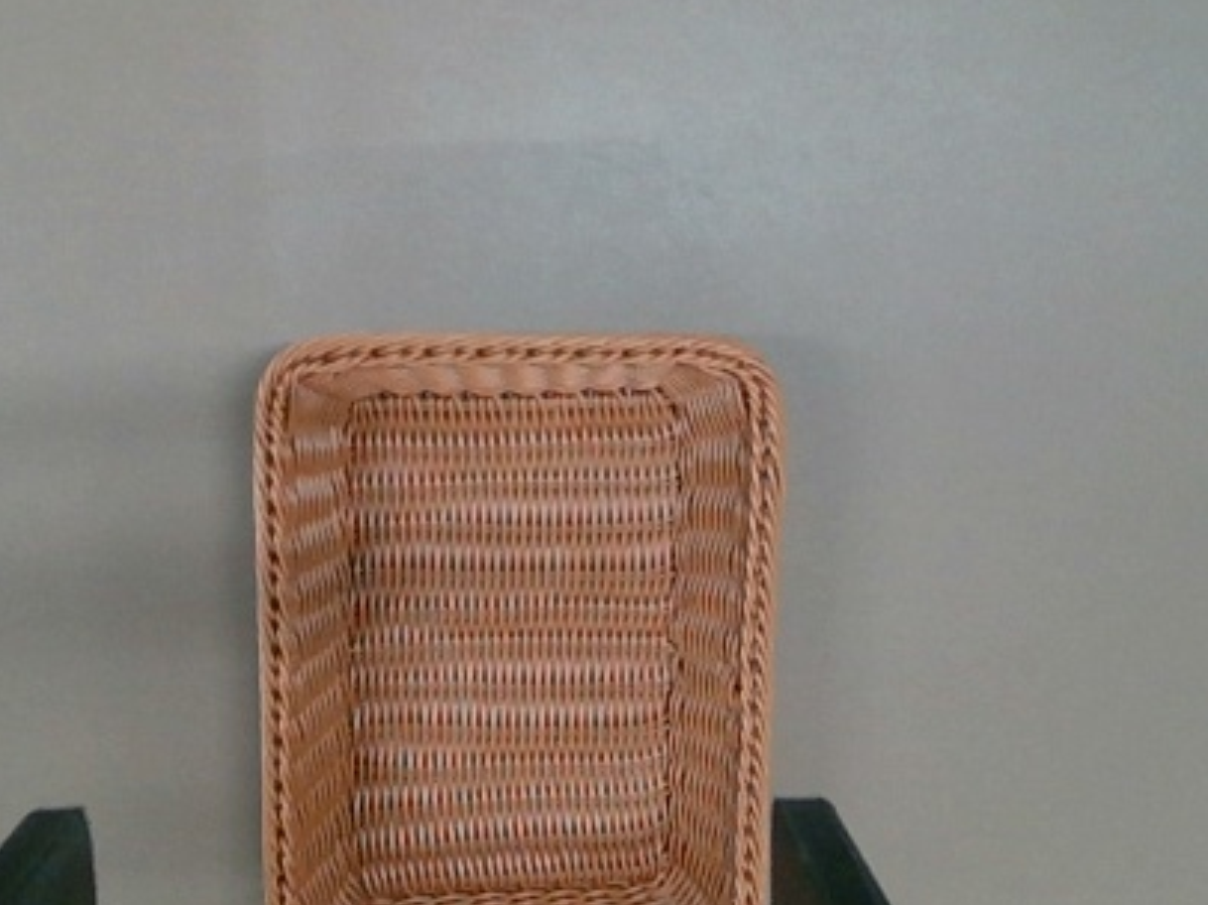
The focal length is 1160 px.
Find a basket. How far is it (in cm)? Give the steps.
Position in the image: (519, 531)
Edge pixels: (263, 677), (769, 677)
Size in the image = 769 − 263 = 506 px
Physical size ≈ 24.0 cm
Depth = focal length × physical size / size in the image = 1160 × 24.0 / 506 = 55.0 cm
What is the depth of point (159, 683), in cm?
60.1
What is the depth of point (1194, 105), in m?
0.571
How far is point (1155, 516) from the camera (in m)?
0.600
